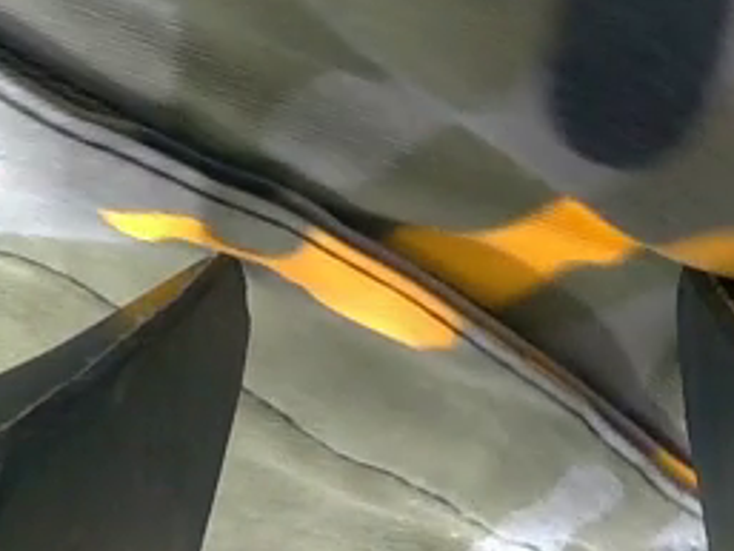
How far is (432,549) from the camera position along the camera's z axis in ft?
0.661

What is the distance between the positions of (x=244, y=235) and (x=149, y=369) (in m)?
0.032

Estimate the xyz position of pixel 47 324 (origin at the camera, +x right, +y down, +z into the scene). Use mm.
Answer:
(-45, 7, 167)

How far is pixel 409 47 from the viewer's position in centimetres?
11.8

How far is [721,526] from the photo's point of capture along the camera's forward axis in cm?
12.4

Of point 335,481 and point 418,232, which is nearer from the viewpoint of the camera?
point 418,232

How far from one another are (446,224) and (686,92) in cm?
3.6

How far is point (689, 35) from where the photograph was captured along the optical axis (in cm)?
10.8

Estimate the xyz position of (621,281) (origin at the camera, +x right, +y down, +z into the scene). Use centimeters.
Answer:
(3.2, 0.1, 13.8)

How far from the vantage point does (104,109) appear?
0.135m

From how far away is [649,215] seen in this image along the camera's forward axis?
0.128m

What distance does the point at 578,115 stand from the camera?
4.68 inches

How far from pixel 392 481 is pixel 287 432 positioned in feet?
0.064

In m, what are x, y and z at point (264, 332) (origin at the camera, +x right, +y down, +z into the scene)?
(-0.014, 0.008, 0.158)

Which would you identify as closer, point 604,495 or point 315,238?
point 315,238

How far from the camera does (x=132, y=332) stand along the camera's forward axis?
0.117 m

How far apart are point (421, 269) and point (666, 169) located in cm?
3.5

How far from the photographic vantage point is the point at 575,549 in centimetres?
18.8

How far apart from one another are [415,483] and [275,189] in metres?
0.066

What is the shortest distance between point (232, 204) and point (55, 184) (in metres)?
0.021
